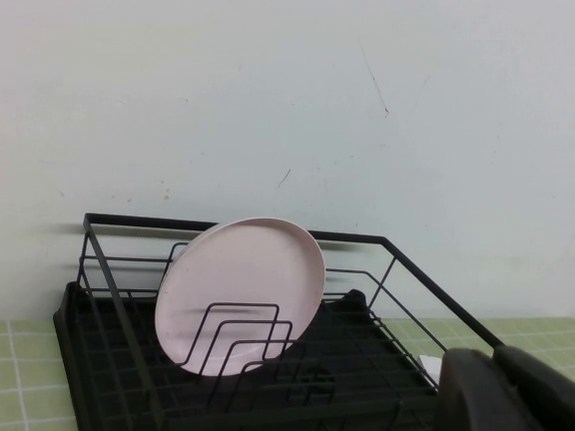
the plate near (x=266, y=261) distance from lens: 624 millimeters.
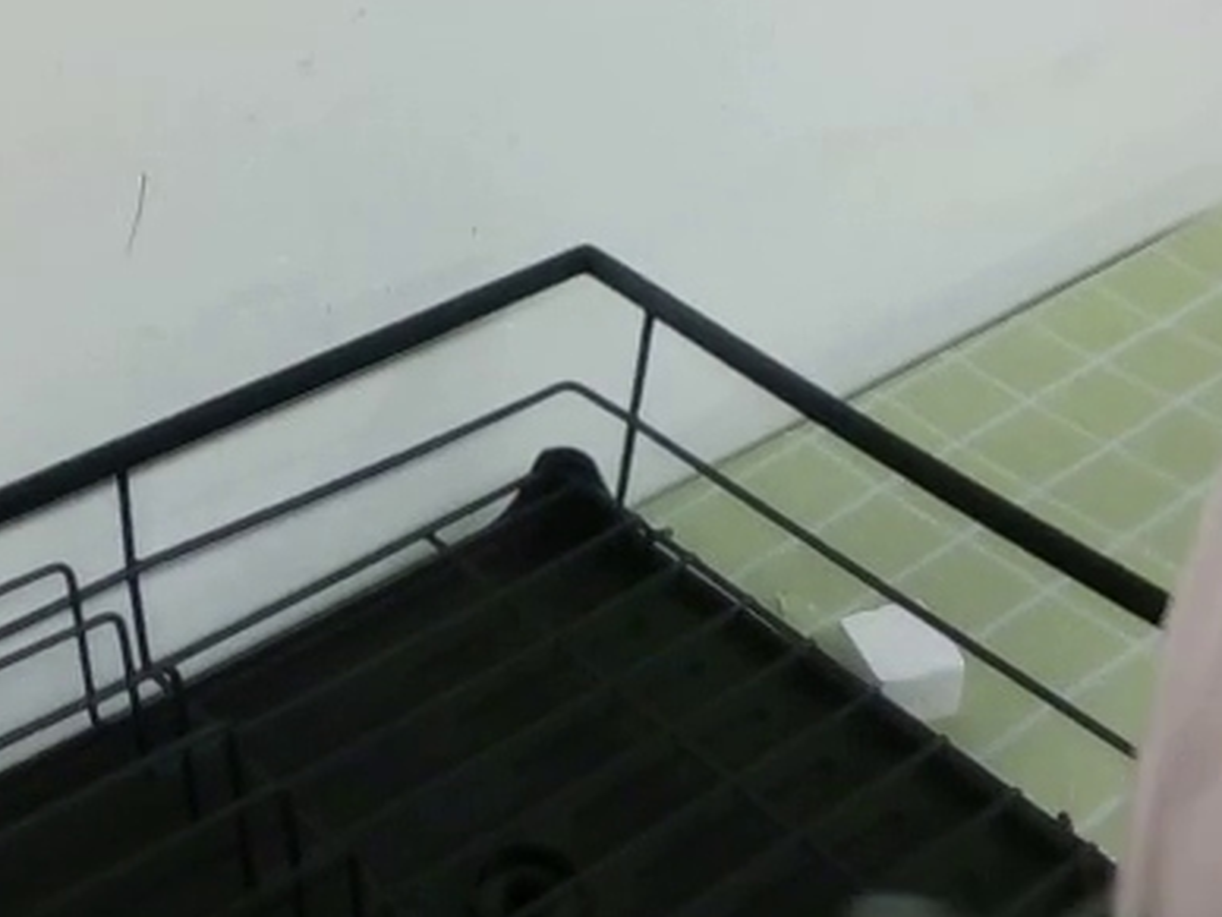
the white block distance from lens: 680 millimeters.
